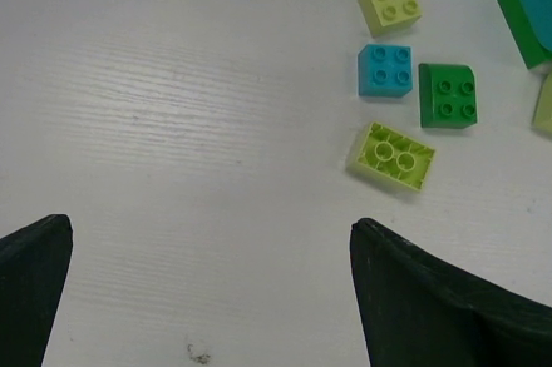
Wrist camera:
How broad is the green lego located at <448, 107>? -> approximately 3.6 centimetres
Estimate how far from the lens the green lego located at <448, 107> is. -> approximately 32.7 centimetres
